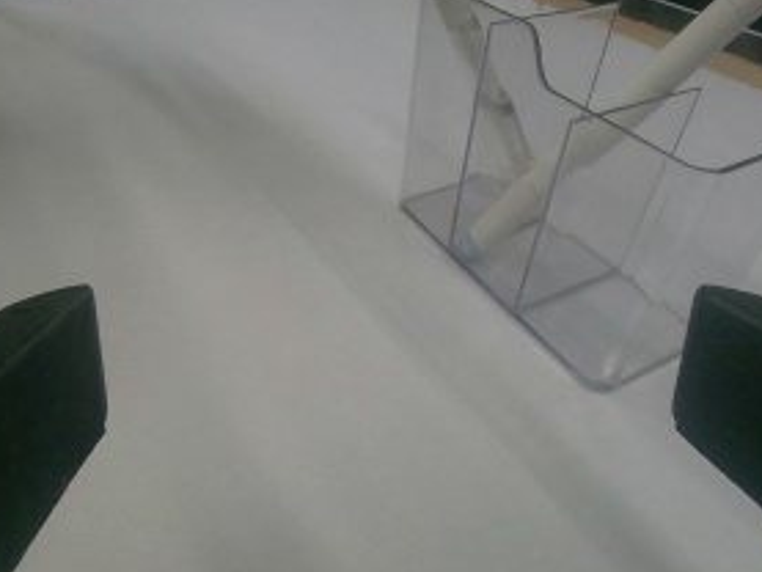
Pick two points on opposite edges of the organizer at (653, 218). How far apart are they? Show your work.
Real size: about 12.3 cm
Edge pixels: (542, 341), (657, 0)
Size in pixels = sqrt((657 - 542)^2 + (341 - 0)^2) = 360 px
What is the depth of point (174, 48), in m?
0.424
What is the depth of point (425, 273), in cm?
24.3
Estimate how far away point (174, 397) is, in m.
0.193
